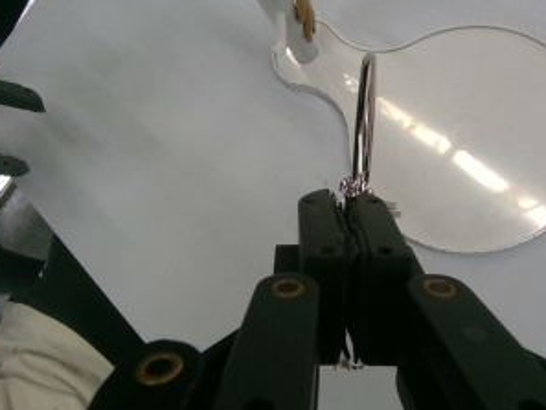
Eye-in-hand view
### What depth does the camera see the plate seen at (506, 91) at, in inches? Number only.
10.7

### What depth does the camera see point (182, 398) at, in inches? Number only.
2.0

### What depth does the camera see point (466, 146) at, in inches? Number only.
10.9

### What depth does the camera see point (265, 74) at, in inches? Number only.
13.9

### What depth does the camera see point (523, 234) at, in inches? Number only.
10.2

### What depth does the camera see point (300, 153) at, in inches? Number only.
13.2

